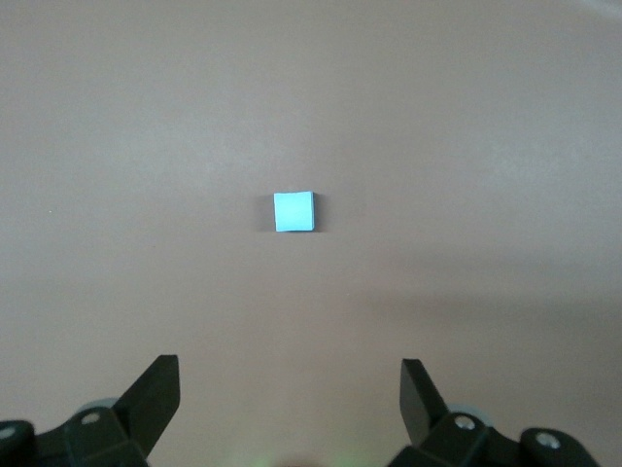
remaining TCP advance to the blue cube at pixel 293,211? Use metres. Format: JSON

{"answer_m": 0.439}

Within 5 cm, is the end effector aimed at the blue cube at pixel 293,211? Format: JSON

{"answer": false}

